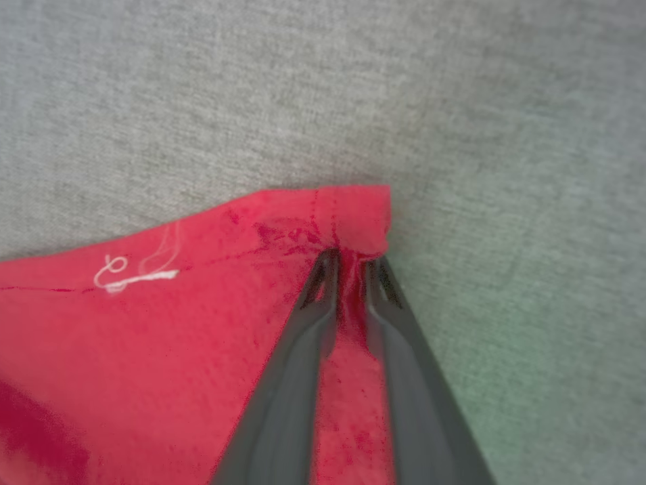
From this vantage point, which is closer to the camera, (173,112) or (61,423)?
(173,112)

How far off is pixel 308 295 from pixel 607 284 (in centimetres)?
7.6

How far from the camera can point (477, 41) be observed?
0.237ft

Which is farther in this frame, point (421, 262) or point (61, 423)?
point (61, 423)

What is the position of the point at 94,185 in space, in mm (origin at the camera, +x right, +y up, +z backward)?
(-71, 18, -106)

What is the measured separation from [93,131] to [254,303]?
0.070m

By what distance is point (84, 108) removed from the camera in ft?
0.328

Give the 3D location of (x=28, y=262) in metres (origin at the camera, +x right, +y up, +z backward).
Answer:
(-0.102, -0.007, -0.118)

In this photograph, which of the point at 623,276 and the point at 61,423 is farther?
the point at 61,423

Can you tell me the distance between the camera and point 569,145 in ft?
0.239

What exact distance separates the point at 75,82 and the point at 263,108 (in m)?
0.059

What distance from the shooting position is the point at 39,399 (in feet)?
0.453

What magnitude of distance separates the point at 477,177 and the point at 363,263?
3.6 centimetres

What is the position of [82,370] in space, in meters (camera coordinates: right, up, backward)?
(-0.088, -0.047, -0.125)

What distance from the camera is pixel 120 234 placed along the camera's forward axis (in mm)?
108

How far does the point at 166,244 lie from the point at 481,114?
3.67 inches

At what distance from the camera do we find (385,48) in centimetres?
7.7

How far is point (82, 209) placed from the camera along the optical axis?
10.9 centimetres

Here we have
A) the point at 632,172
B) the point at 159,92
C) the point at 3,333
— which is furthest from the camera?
the point at 3,333

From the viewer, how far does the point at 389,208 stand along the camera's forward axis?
0.084m

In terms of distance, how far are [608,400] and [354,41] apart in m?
0.119

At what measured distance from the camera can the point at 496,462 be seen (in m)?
0.100

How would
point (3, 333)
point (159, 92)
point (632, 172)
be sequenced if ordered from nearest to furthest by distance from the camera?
point (632, 172)
point (159, 92)
point (3, 333)
